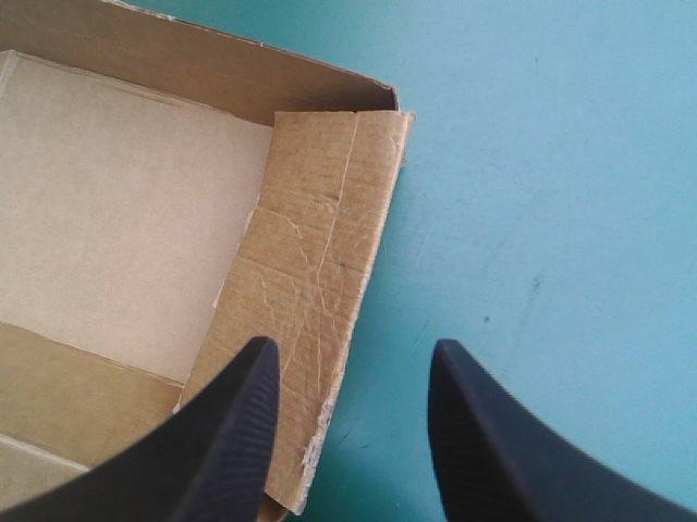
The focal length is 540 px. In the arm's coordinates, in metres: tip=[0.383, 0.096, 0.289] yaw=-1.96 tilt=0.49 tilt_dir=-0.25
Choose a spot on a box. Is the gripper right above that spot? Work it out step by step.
Box: pixel (199, 174)
Where the gripper would land: (373, 330)
Error right in the image ≈ -0.110 m
Error up in the image ≈ 0.095 m
Image right, in the arm's axes = (cos(yaw), sin(yaw)) = (cos(-1.96), sin(-1.96)) = (-0.379, -0.925)
Image up, in the arm's axes = (-sin(yaw), cos(yaw)) = (0.925, -0.379)
Move = error right × image right + error up × image up = -0.110 × (-0.379, -0.925) + 0.095 × (0.925, -0.379) = (0.130, 0.066) m
Goal = tip + move = (0.383, 0.096) + (0.130, 0.066) = (0.513, 0.162) m
Distance to move = √(0.130² + 0.066²) = 0.146 m
Lined up (within 0.02 m)? 0.146 ≥ 0.02, so no
